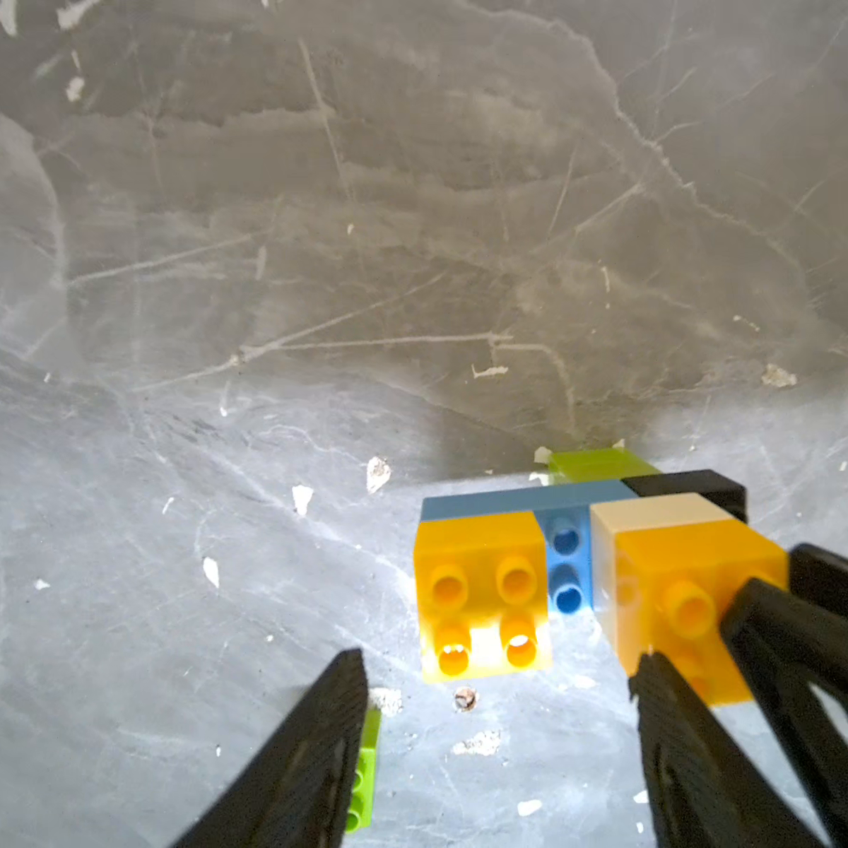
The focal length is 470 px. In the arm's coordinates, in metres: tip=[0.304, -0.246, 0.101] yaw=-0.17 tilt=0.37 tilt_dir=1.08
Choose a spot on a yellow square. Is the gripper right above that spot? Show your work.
Yellow square: pixel (483, 594)
Spot straight below the gripper: (484, 626)
Error right in the picture: about 0.000 m
Error up in the picture: about 0.007 m
Picture right, in the arm's axes = (cos(yaw), sin(yaw)) = (cos(-0.17), sin(-0.17)) = (0.986, -0.169)
Picture up, in the arm's axes = (-sin(yaw), cos(yaw)) = (0.169, 0.986)
Move = error right * picture right + error up * picture up = 0.000 * (0.986, -0.169) + 0.007 * (0.169, 0.986) = (0.001, 0.007) m
Target = tip + move = (0.304, -0.246) + (0.001, 0.007) = (0.305, -0.239) m
Length of the move = sqrt(0.001^2 + 0.007^2) = 0.007 m
Lined up (within 0.02 m)? 0.007 < 0.02, so yes
